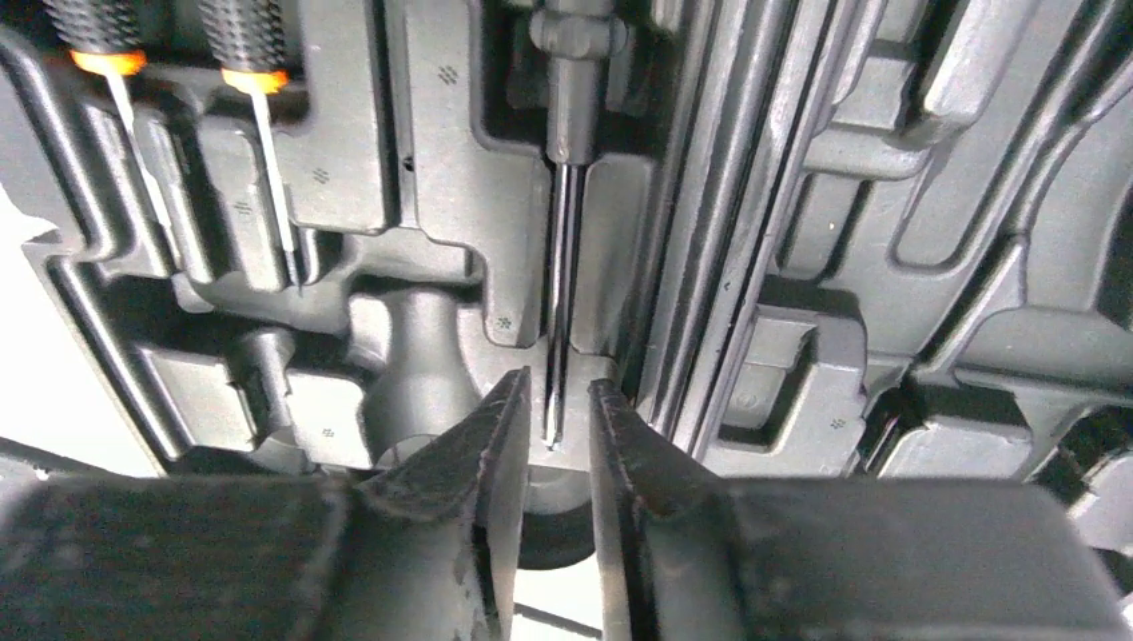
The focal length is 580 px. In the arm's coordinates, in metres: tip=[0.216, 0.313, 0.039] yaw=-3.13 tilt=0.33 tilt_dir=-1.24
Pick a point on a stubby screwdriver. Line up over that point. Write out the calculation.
Stubby screwdriver: at (249, 59)
Where the gripper would land: (557, 387)
Error right in the image: about -0.059 m
Error up in the image: about 0.078 m
Image right, in the arm's axes = (cos(yaw), sin(yaw)) = (cos(-3.13), sin(-3.13)) = (-1.000, -0.012)
Image up, in the arm's axes = (-sin(yaw), cos(yaw)) = (0.012, -1.000)
Move = error right * image right + error up * image up = -0.059 * (-1.000, -0.012) + 0.078 * (0.012, -1.000) = (0.060, -0.077) m
Target = tip + move = (0.216, 0.313) + (0.060, -0.077) = (0.276, 0.236) m
Distance to move = sqrt(0.060^2 + (-0.077)^2) = 0.098 m
Lined up to begin with (within 0.02 m)? 0.098 >= 0.02, so no
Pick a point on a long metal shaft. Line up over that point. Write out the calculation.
Long metal shaft: at (568, 172)
Where the gripper would land: (557, 387)
Error right in the image: about 0.003 m
Error up in the image: about 0.057 m
Image right, in the arm's axes = (cos(yaw), sin(yaw)) = (cos(-3.13), sin(-3.13)) = (-1.000, -0.012)
Image up, in the arm's axes = (-sin(yaw), cos(yaw)) = (0.012, -1.000)
Move = error right * image right + error up * image up = 0.003 * (-1.000, -0.012) + 0.057 * (0.012, -1.000) = (-0.002, -0.057) m
Target = tip + move = (0.216, 0.313) + (-0.002, -0.057) = (0.214, 0.256) m
Distance to move = sqrt((-0.002)^2 + (-0.057)^2) = 0.057 m
Lined up to begin with (within 0.02 m)? 0.057 >= 0.02, so no
